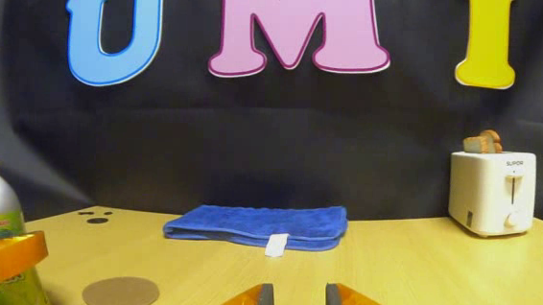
z offset the folded blue towel at column 255, row 225 from the round brown coaster at column 121, row 293: 29.5 centimetres
z offset the black cloth wall at column 295, row 127 from the white toaster at column 492, row 192: 22.2 centimetres
z offset the surface at column 294, row 93 from the surface at column 78, row 246: 16.2 centimetres
z offset the surface at column 171, row 198 from the surface at column 477, row 109: 17.4 centimetres
